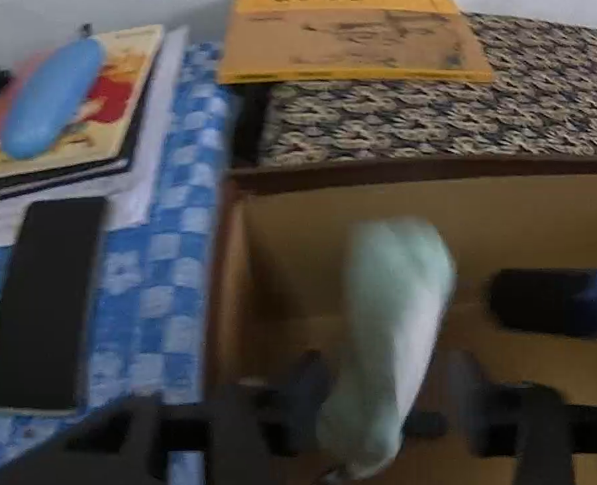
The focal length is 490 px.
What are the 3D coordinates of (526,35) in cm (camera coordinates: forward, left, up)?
(49.7, -25.7, 24.7)

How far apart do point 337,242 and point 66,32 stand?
1.755 feet

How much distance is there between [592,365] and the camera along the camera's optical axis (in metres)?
0.238

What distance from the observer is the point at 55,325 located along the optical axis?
28.0 centimetres

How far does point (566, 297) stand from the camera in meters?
0.115

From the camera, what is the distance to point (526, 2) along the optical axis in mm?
518

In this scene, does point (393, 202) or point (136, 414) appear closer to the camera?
point (136, 414)

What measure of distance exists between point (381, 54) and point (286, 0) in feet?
0.501

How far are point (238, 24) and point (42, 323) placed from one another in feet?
1.162

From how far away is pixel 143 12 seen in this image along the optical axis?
54.1 centimetres

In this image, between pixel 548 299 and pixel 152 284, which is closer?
pixel 548 299

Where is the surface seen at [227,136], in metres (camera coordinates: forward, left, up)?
(0.410, 0.062, 0.088)

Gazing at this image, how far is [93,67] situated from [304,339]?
0.338 metres

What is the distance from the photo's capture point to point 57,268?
0.307 metres

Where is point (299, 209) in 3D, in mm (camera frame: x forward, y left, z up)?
(204, 0, 13)

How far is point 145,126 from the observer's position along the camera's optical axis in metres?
0.411

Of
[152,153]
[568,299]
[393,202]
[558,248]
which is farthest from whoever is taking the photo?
[152,153]

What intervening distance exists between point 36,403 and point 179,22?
469mm

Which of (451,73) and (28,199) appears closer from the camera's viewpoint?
(28,199)

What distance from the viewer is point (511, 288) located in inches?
5.25

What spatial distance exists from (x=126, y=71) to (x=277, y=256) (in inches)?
12.38

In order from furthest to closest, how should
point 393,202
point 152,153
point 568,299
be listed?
point 152,153
point 393,202
point 568,299

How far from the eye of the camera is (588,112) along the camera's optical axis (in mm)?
398
